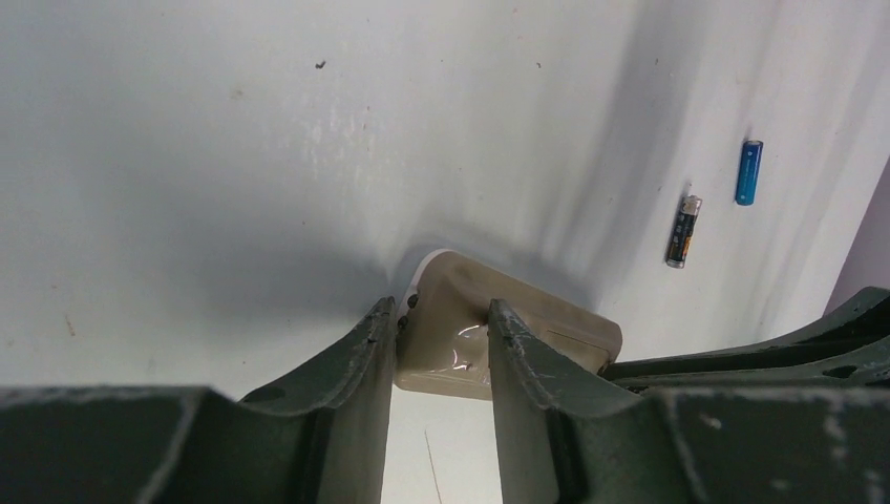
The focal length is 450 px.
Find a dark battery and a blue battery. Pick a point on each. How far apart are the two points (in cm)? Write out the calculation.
Dark battery: at (684, 225), depth ~ 26.0 cm
Blue battery: at (751, 147), depth ~ 28.7 cm
Offset across the image ~ 7.7 cm
Depth offset = 28.7 - 26.0 = 2.7 cm
Total distance = sqrt(offset across the image**2 + depth offset**2) = sqrt(7.7**2 + 2.7**2) = 8.2 cm
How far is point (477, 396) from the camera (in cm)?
16.8
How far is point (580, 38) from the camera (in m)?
0.168
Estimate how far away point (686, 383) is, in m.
0.177
